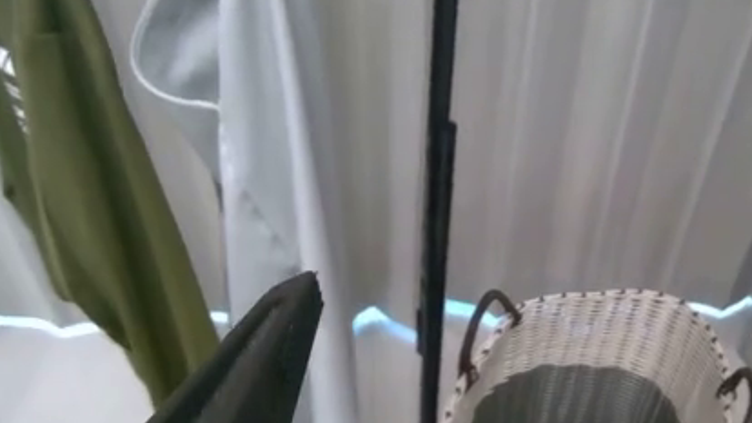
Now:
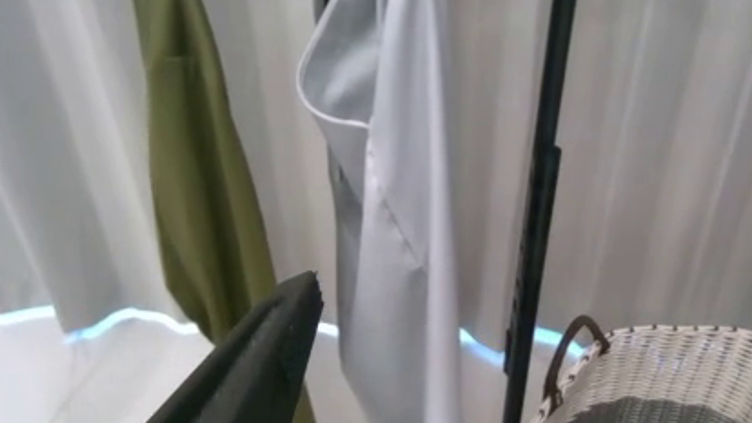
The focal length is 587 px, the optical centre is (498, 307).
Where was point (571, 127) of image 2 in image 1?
[465, 102]
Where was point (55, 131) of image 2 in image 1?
out of view
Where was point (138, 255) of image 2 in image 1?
[1, 256]
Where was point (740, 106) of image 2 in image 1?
[632, 72]
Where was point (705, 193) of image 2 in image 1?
[605, 159]
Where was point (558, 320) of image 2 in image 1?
[470, 294]
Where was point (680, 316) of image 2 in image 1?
[588, 281]
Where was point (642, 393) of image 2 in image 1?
[556, 359]
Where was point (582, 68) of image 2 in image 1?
[475, 36]
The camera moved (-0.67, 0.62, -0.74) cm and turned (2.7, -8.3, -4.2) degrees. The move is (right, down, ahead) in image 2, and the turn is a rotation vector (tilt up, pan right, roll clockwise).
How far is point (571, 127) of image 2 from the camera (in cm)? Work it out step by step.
In image 1: (465, 102)
Lens distortion: small
Corrected for the turn = (465, 102) rotated by (-2.7, 8.3, 4.2) degrees = (564, 133)
Shift in x = 564 - 571 = -7 px, too small to triangulate
Depth ≈ 117.0 cm
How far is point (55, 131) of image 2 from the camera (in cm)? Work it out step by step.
In image 1: out of view, so can't triangulate
Depth ≈ 117.8 cm
